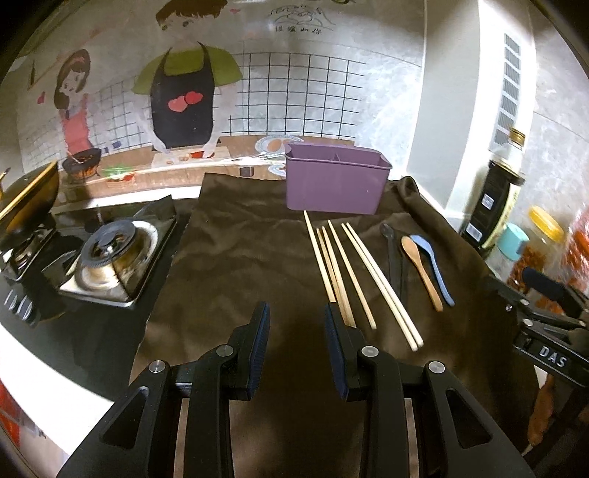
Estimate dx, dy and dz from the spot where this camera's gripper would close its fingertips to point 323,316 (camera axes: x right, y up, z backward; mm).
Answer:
(31, -42, -115)

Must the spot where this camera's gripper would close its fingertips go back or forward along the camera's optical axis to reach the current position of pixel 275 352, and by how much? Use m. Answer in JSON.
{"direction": "forward", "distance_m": 0.079}

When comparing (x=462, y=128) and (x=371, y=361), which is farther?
(x=462, y=128)

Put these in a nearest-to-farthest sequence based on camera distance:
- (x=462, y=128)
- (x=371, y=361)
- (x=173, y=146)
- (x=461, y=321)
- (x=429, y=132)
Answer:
(x=371, y=361) < (x=461, y=321) < (x=462, y=128) < (x=429, y=132) < (x=173, y=146)

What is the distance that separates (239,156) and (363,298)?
40.5 centimetres

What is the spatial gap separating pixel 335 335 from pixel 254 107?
1.555 feet

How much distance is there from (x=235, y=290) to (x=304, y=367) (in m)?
0.124

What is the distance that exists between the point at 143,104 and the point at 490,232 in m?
0.764

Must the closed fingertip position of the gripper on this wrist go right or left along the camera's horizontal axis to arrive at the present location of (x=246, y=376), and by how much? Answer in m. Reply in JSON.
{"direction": "left", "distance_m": 0.017}

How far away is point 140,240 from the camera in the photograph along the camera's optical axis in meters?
0.311

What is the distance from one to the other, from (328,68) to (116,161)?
56.9cm

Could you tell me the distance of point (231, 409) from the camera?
0.514 feet

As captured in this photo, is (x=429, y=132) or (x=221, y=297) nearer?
(x=221, y=297)

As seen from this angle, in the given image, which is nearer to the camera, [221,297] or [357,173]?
[221,297]

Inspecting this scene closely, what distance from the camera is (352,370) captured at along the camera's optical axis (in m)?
0.069

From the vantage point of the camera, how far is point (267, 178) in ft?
1.637

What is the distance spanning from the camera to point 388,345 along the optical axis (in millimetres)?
214

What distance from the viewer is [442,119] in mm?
331

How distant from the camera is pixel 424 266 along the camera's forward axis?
31.3 centimetres

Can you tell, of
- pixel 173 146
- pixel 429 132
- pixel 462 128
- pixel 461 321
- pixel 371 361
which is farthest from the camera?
pixel 173 146

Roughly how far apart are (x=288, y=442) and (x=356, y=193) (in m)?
0.379

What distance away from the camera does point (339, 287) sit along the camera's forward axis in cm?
27.3

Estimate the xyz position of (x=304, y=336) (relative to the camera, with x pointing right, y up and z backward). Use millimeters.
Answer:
(9, -92, -226)

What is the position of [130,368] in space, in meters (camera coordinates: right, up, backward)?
(-0.177, -0.129, -0.168)

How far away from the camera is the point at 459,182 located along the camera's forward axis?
1.073ft

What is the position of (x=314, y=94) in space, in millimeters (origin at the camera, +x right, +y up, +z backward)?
(40, 323, -395)

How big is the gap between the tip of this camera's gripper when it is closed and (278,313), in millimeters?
124
